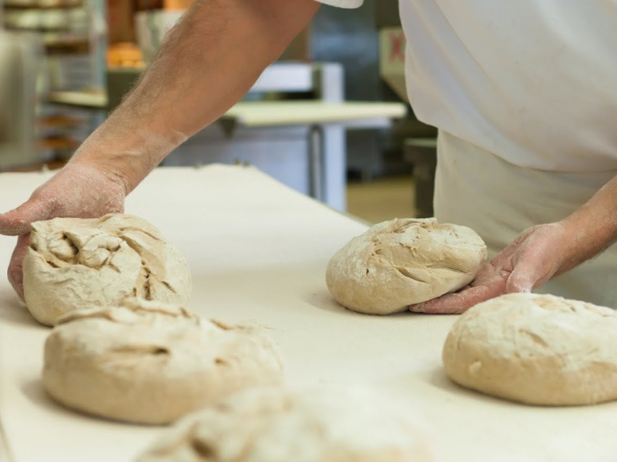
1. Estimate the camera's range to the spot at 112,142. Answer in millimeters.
1337 millimeters
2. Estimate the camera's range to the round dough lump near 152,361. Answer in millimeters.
935 millimeters
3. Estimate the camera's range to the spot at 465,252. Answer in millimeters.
1167 millimeters
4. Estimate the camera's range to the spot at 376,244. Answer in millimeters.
1194 millimeters
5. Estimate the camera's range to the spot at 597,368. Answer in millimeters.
980 millimeters
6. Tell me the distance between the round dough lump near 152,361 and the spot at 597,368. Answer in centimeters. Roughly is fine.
36 centimeters
